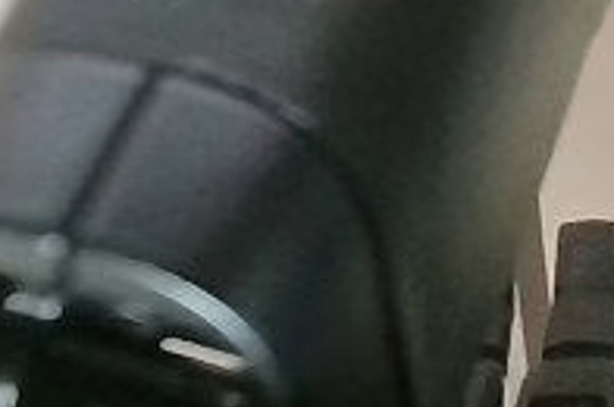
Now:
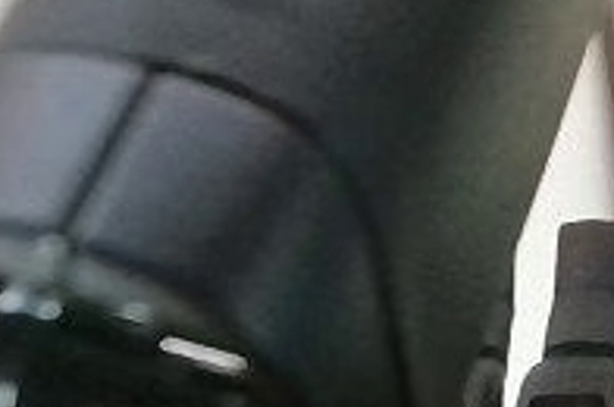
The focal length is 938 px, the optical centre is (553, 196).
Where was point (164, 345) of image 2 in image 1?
on the gripper
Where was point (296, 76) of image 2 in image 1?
on the gripper
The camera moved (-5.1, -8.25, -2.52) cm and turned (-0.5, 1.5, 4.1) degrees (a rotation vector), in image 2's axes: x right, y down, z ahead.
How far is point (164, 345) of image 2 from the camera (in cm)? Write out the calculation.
In image 1: it moves with the camera, so can't triangulate
Estimated depth ≈ 5.4 cm
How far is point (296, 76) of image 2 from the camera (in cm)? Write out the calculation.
In image 1: it moves with the camera, so can't triangulate
Estimated depth ≈ 5.4 cm
